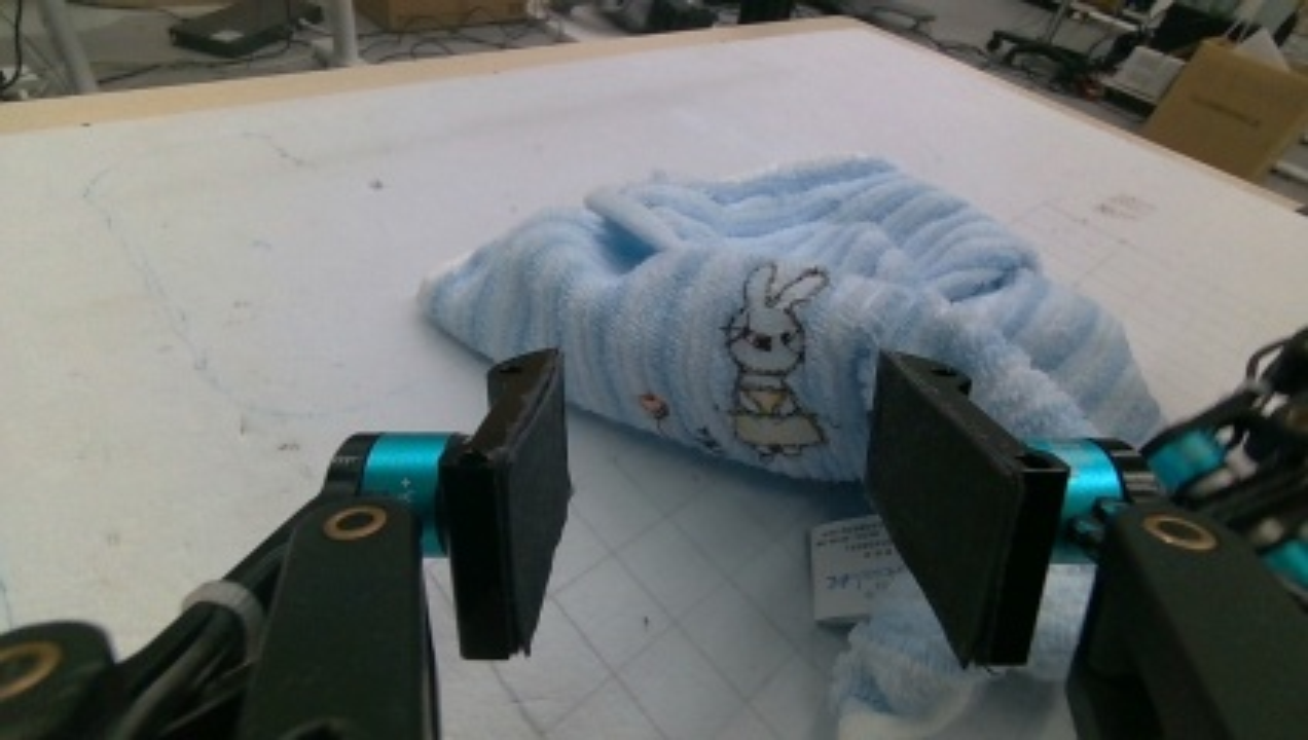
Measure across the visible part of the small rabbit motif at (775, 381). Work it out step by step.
Real span ≈ 4.5 cm
Edges: (774, 454), (777, 288)
Span in the image = √((777 - 774)² + (454 - 288)²) = 166 px
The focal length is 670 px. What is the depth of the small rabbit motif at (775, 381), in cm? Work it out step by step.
Depth = focal length · real span / span in the image = 670 · 4.5 / 166 = 18.2 cm
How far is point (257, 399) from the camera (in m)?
0.191
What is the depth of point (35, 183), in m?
0.247
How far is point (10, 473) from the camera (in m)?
0.162
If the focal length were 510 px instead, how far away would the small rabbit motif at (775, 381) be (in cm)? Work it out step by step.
Depth = focal length · real span / span in the image = 510 · 4.5 / 166 = 13.8 cm
